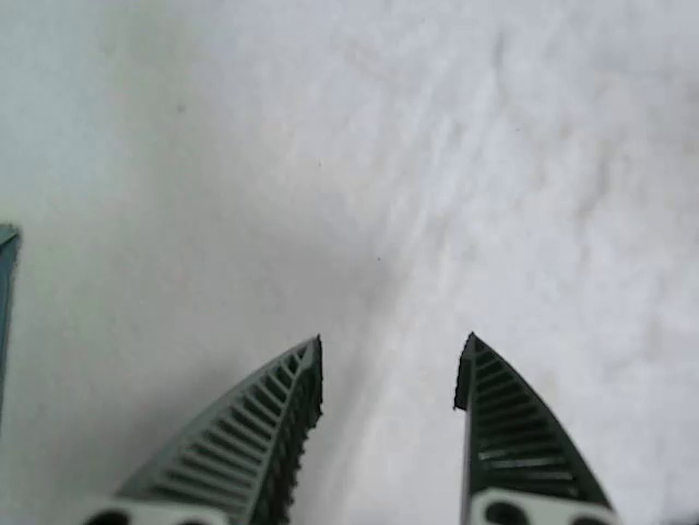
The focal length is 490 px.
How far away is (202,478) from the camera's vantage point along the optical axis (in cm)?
8.3

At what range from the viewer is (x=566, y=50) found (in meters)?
0.150

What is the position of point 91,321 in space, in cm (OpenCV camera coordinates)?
(-8.9, 1.9, 17.0)

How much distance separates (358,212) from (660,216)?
89 mm

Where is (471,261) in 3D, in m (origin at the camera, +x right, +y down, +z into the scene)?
(0.037, -0.001, 0.152)

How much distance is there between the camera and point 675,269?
144mm

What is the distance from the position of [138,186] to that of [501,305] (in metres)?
0.127

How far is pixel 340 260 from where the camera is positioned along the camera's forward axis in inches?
6.23

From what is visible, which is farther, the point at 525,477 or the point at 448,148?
the point at 448,148

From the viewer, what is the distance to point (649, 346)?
144 millimetres

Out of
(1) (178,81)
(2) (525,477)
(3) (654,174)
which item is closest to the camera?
(2) (525,477)

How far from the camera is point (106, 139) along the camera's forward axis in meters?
0.172

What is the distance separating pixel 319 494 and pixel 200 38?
15.5 centimetres

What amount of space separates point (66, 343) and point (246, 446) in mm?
113

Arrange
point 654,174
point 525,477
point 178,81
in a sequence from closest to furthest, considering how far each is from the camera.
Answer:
point 525,477 < point 654,174 < point 178,81

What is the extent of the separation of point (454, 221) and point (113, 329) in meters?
0.120

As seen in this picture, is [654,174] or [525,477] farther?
[654,174]

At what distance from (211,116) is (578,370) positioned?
142 millimetres

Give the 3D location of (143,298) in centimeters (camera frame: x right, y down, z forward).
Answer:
(-7.0, 1.1, 16.8)

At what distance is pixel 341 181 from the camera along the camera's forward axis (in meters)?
0.159

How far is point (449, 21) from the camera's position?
0.155 metres

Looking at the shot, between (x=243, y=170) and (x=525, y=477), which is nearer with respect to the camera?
(x=525, y=477)

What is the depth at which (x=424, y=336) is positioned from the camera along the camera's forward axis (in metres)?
0.154
